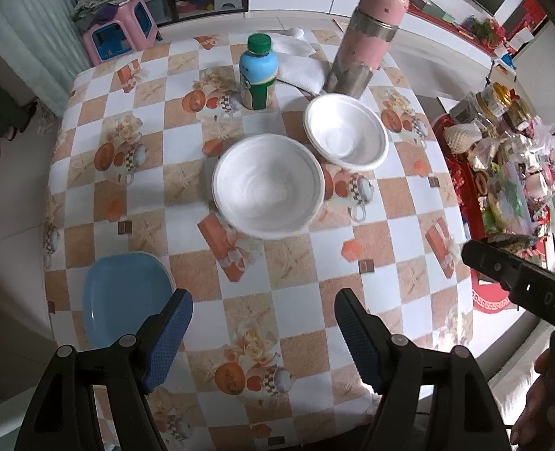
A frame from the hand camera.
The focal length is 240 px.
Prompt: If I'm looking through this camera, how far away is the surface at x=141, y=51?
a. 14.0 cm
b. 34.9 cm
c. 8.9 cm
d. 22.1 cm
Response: b. 34.9 cm

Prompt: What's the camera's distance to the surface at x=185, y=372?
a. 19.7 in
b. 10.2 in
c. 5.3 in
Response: b. 10.2 in

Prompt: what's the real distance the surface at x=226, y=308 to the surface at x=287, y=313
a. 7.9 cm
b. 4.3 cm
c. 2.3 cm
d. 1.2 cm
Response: a. 7.9 cm

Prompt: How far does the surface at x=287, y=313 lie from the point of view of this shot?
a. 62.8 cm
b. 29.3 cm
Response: b. 29.3 cm

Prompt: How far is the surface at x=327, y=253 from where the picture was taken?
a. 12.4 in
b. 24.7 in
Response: a. 12.4 in

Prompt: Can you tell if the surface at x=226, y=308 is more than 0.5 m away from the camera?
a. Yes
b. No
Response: b. No

